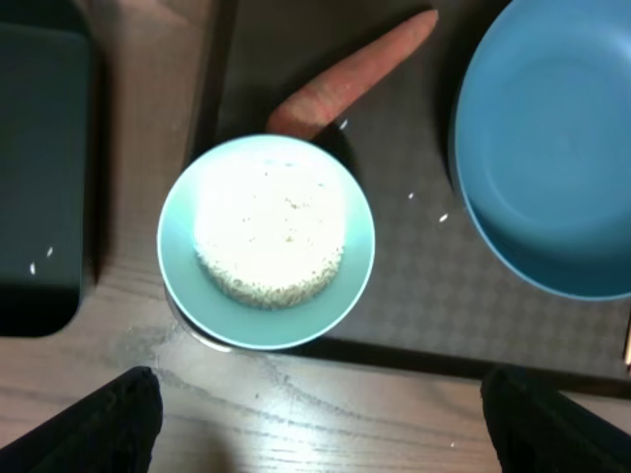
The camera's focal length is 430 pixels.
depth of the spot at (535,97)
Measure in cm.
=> About 29.0 cm
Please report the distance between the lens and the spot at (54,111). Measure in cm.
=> About 25.8 cm
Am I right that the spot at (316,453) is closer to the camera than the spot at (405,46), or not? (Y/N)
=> N
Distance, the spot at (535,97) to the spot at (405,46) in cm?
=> About 10.3 cm
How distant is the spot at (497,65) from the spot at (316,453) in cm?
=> About 29.6 cm
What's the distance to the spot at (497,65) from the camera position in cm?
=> About 27.4 cm
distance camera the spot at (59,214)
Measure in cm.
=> About 26.6 cm
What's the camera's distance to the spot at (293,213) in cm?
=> About 26.8 cm
